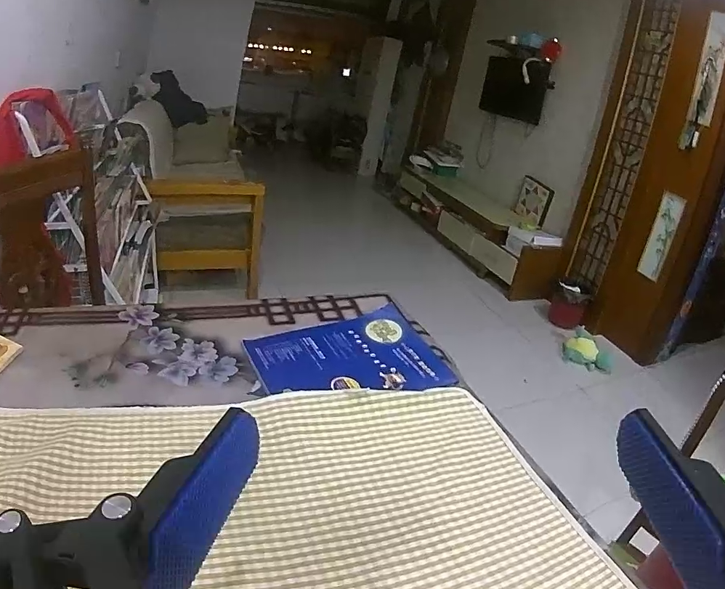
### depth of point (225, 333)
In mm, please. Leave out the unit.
646

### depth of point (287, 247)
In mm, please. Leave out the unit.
2876

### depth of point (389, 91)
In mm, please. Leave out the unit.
4742

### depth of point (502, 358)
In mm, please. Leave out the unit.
2057

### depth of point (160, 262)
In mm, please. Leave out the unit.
1959

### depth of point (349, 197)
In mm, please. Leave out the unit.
4112

